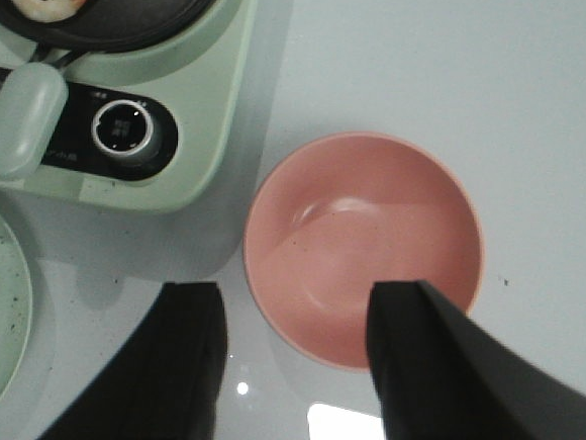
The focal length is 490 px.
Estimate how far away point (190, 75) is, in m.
0.298
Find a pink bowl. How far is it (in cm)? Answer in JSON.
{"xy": [359, 209], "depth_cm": 32.5}
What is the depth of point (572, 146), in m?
0.363
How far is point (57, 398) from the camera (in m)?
0.313
